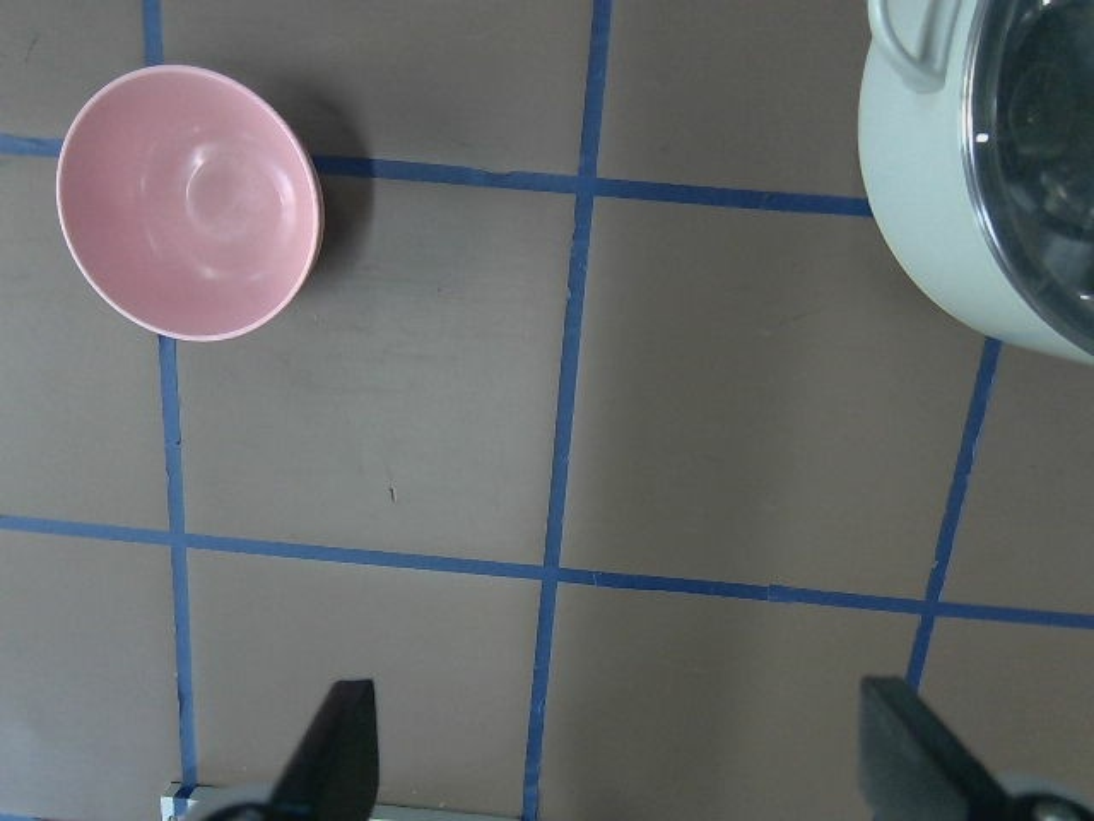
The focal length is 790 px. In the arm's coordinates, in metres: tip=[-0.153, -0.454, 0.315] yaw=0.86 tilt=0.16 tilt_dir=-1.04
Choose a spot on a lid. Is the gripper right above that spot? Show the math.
Lid: pixel (1009, 77)
Where the gripper would land: (600, 373)
Error right in the image ≈ 0.162 m
Error up in the image ≈ 0.144 m
Image right, in the arm's axes = (cos(yaw), sin(yaw)) = (cos(0.86), sin(0.86)) = (0.652, 0.758)
Image up, in the arm's axes = (-sin(yaw), cos(yaw)) = (-0.758, 0.652)
Move = error right × image right + error up × image up = 0.162 × (0.652, 0.758) + 0.144 × (-0.758, 0.652) = (-0.004, 0.217) m
New position = tip + move = (-0.153, -0.454) + (-0.004, 0.217) = (-0.157, -0.237) m
Length of the move = √((-0.004)² + 0.217²) = 0.217 m
Lined up (within 0.02 m)? 0.217 ≥ 0.02, so no
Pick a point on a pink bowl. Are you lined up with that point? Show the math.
Pink bowl: pixel (192, 200)
Where the gripper would land: (600, 373)
Error right in the image ≈ -0.224 m
Error up in the image ≈ 0.101 m
Image right, in the arm's axes = (cos(yaw), sin(yaw)) = (cos(0.86), sin(0.86)) = (0.652, 0.758)
Image up, in the arm's axes = (-sin(yaw), cos(yaw)) = (-0.758, 0.652)
Move = error right × image right + error up × image up = -0.224 × (0.652, 0.758) + 0.101 × (-0.758, 0.652) = (-0.223, -0.104) m
New position = tip + move = (-0.153, -0.454) + (-0.223, -0.104) = (-0.376, -0.558) m
Length of the move = √((-0.223)² + (-0.104)²) = 0.246 m
Lined up (within 0.02 m)? 0.246 ≥ 0.02, so no
